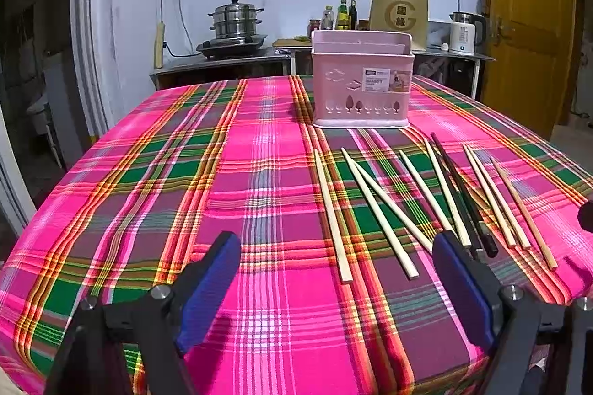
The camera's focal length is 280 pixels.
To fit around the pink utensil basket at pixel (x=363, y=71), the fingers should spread 137 mm.
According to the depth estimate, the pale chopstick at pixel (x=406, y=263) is 184 mm from the camera.
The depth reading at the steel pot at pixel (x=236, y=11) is 1239 mm.
